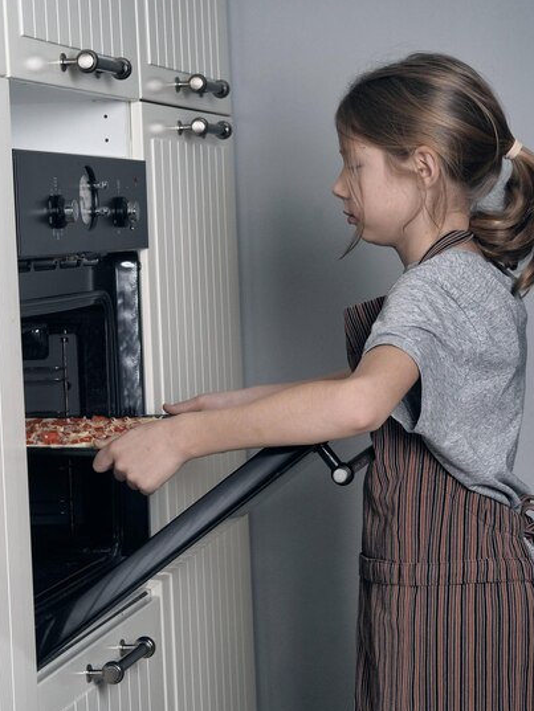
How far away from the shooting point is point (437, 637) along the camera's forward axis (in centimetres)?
153

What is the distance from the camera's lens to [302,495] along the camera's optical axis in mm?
2435

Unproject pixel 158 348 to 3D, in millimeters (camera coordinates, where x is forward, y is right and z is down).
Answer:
(1842, -167, -10)

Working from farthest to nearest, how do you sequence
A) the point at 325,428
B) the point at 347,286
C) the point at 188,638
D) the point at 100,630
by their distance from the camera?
the point at 347,286 > the point at 188,638 > the point at 100,630 > the point at 325,428

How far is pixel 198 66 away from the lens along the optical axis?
204cm

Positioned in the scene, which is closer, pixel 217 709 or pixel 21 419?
pixel 21 419

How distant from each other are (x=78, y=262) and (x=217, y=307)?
488 mm

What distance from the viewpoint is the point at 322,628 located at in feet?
8.06

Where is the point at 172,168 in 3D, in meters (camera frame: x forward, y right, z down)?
(1.89, -0.15, -0.30)

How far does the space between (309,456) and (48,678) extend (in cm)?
42

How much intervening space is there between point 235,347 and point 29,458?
22.5 inches

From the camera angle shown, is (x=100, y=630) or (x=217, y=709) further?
(x=217, y=709)

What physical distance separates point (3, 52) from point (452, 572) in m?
0.84

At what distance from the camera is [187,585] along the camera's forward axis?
1.94 metres

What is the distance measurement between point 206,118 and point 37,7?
632 millimetres

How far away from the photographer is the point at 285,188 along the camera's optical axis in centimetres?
236

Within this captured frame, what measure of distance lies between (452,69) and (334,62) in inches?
31.3

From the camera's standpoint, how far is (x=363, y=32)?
2287mm

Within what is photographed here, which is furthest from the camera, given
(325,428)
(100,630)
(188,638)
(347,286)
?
(347,286)

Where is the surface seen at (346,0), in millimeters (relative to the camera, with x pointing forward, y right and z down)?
(2291, 152, -679)

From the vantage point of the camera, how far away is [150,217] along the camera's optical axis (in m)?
1.81

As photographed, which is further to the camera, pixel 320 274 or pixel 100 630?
pixel 320 274

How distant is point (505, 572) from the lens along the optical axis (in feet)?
4.99
